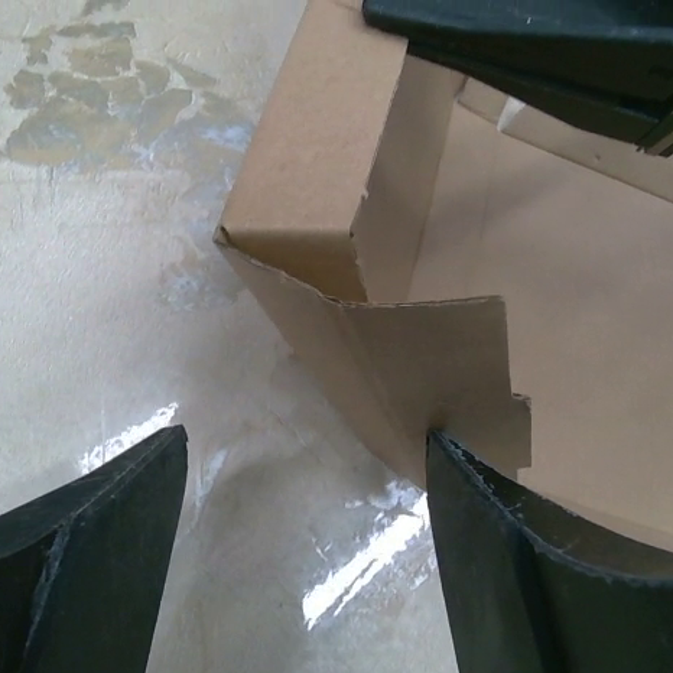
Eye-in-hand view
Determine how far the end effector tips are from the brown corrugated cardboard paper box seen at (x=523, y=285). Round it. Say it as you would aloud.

Seventeen centimetres

